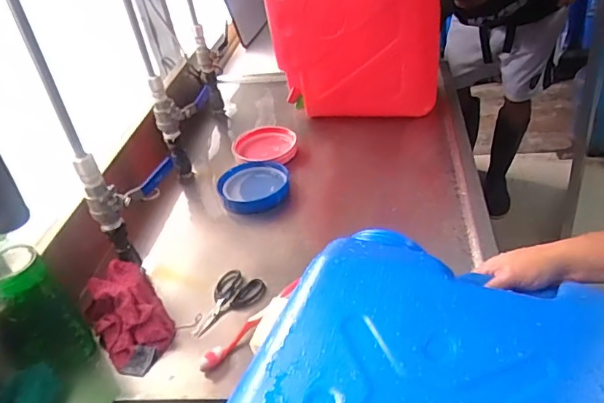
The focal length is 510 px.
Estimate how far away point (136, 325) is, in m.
0.638
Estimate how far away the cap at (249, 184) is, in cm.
89.0
